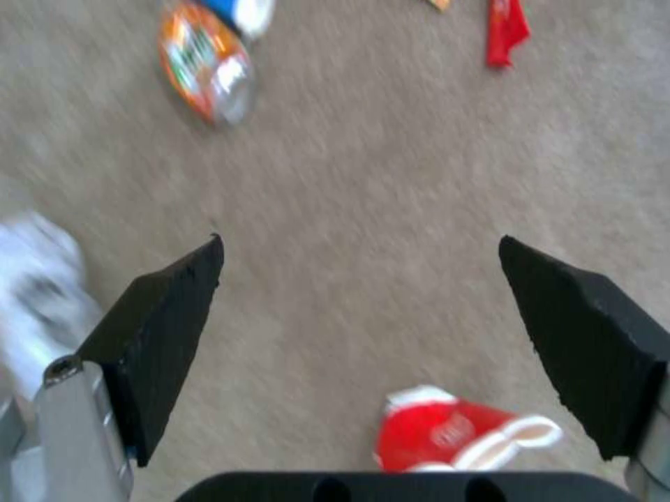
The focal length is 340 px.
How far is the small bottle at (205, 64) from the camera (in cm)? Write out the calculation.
True size ≈ 8.7 cm
Edges: (179, 91), (235, 35)
Apparent size = sqrt((235 - 179)^2 + (91 - 35)^2) = 79 px
Distance from the camera = focal length * true size / apparent size = 340 * 8.7 / 79 = 37.4 cm
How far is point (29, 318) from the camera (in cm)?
27.6
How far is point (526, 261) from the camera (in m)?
0.109
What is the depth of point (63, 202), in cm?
35.9
